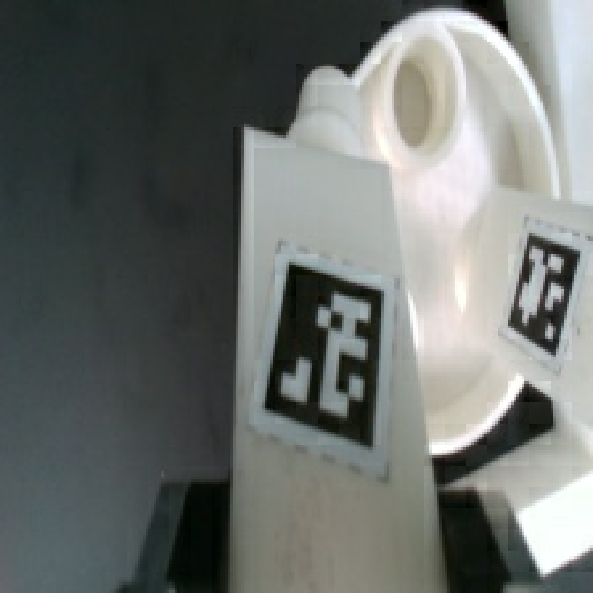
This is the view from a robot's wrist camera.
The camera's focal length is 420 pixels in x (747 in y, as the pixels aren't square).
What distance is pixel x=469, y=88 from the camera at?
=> Approximately 7.3 in
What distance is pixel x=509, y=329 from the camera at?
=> Approximately 6.0 in
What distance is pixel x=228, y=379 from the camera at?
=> Approximately 7.8 in
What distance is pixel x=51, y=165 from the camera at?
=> Approximately 7.4 in
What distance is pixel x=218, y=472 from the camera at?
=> Approximately 7.9 in
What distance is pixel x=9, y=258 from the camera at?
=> Approximately 7.5 in
